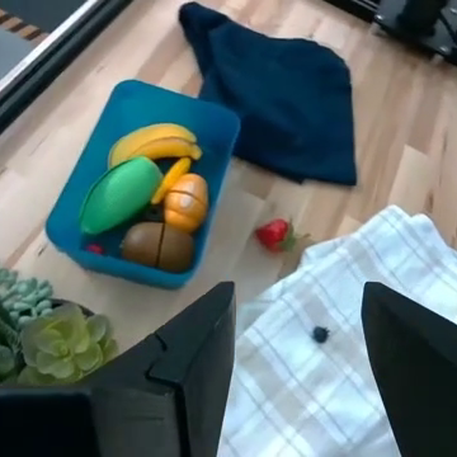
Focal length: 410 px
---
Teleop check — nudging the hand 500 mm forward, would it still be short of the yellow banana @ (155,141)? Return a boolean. False
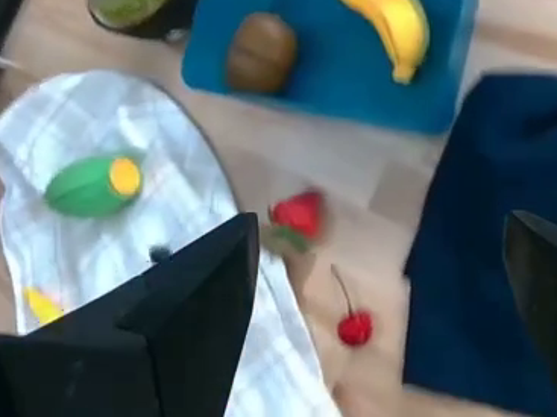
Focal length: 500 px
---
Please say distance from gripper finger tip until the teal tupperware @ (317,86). 275 mm.
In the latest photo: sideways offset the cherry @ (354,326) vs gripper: 2 mm to the left.
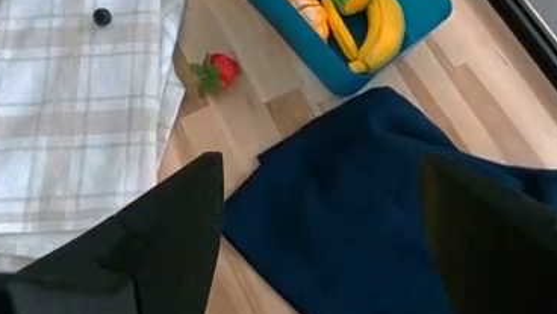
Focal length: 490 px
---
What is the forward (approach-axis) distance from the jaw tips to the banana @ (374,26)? 359 mm.
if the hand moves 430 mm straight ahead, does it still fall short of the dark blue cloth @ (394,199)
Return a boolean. False
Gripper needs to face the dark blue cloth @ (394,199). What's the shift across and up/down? 83 mm to the right and 176 mm down.
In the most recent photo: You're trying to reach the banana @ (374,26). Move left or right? Right.
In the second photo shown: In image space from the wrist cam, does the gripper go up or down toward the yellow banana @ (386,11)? Up.
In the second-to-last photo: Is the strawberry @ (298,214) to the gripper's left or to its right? Left.
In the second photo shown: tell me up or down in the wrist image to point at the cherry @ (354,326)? Down.
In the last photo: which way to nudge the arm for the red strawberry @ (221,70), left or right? Left.
